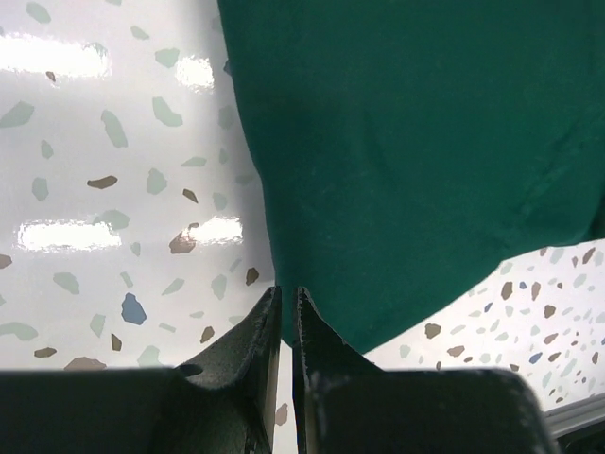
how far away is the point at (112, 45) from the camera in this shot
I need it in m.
approx. 0.175 metres
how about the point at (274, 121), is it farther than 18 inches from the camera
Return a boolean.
false
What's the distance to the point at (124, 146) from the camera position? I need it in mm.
approx. 190 millimetres
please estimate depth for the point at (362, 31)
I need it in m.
approx. 0.192 metres
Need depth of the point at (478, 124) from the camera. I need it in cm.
approx. 23.3 centimetres
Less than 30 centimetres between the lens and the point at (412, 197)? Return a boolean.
true
